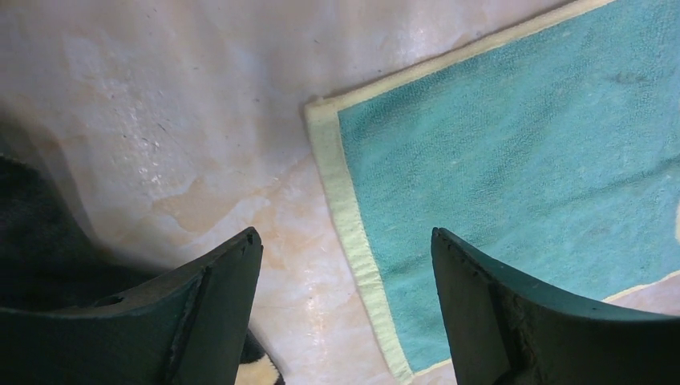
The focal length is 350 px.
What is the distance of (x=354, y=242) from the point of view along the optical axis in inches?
8.49

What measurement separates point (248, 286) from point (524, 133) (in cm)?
17.5

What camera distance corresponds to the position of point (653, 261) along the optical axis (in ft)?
0.953

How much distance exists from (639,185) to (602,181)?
0.035 m

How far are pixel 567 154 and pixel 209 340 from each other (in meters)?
0.228

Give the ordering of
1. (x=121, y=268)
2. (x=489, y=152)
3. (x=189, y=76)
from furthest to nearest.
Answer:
(x=489, y=152) > (x=121, y=268) > (x=189, y=76)

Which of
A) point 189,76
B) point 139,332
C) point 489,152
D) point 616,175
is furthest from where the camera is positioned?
point 616,175

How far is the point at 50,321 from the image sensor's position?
43 mm

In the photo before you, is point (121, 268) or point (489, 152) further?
point (489, 152)

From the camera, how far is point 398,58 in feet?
0.556

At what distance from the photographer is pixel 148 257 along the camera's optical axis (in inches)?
7.52

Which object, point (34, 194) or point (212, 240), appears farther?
point (212, 240)

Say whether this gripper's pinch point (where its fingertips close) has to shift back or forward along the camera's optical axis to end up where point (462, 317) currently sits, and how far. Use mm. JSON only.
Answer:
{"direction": "back", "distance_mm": 37}

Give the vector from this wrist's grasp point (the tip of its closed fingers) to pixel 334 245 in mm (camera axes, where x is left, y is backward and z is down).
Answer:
(7, -64, 13)

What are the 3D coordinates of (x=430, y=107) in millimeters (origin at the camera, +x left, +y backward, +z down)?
(-45, -185, -45)

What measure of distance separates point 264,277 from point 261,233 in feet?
0.105

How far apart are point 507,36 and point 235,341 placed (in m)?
0.186

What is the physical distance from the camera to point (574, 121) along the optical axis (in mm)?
208

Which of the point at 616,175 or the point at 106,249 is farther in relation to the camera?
the point at 616,175

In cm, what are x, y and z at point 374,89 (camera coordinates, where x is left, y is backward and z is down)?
(-1.4, -17.4, -5.2)

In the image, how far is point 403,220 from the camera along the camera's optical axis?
21.6cm

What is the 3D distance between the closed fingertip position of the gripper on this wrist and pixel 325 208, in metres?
0.053

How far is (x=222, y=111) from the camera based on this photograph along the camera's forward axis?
0.537 feet

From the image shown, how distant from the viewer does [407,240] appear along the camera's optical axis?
224mm

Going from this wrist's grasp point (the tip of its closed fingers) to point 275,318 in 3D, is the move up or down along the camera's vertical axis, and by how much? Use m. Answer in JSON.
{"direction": "down", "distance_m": 0.065}

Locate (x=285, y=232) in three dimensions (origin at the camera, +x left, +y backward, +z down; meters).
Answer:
(0.035, -0.202, 0.023)

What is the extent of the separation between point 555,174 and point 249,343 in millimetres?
227
